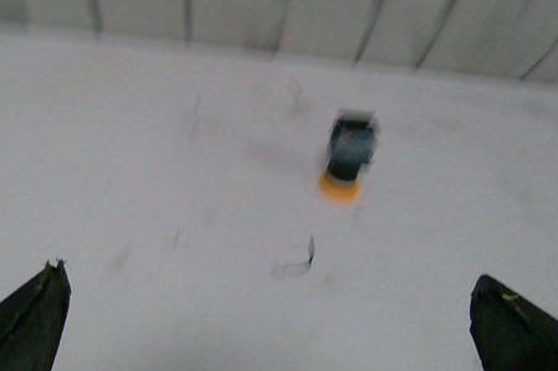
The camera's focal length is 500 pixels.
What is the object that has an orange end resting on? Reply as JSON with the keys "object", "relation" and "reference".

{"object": "dark object with an orange end", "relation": "on", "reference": "pale scuffed surface"}

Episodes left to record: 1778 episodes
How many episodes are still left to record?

There are 1778 episodes left to record.

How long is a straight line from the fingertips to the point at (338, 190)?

approx. 37.2 centimeters

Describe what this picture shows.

A blurry view of a small dark object with an orange end lying on a pale, scuffed surface, with two dark gripper fingers at the lower corners.

